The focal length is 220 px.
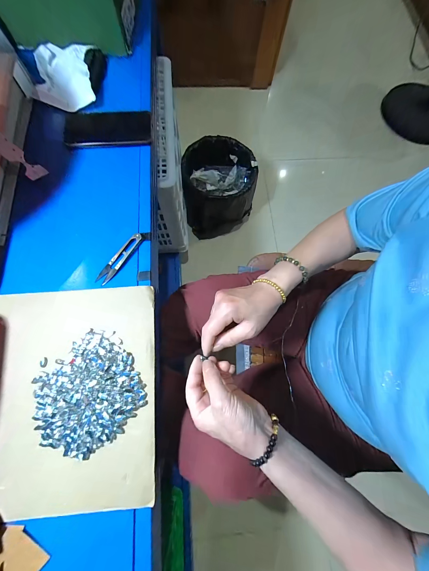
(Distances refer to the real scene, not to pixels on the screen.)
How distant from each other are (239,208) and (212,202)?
0.126 metres

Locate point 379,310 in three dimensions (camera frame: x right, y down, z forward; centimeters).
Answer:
(17.6, 2.7, 23.9)

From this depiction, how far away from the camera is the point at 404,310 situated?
21.9cm

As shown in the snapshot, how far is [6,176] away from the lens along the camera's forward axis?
1.252 feet

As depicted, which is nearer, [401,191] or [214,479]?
[401,191]

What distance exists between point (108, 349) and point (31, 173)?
1.130ft

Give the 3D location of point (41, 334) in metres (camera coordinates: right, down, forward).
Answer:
(-0.259, 0.074, 0.335)

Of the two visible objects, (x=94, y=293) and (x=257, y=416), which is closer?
(x=257, y=416)

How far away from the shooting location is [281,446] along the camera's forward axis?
0.237 metres

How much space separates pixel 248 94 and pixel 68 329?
4.899ft

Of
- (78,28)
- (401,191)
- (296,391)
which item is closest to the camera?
(401,191)

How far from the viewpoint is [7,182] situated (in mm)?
384

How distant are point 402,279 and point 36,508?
0.509 metres

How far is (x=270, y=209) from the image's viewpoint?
53.76 inches

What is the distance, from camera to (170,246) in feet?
2.963

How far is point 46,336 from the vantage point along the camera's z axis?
0.334m

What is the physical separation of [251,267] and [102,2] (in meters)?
0.578

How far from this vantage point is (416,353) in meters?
0.204

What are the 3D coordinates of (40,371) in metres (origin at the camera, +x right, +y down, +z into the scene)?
(-0.248, 0.122, 0.318)

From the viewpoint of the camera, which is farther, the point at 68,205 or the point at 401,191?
the point at 68,205

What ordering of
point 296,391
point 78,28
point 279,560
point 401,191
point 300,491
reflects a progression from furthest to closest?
1. point 279,560
2. point 78,28
3. point 296,391
4. point 401,191
5. point 300,491

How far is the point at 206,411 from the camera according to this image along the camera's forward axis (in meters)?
0.258

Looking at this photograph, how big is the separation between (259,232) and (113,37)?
1139 millimetres
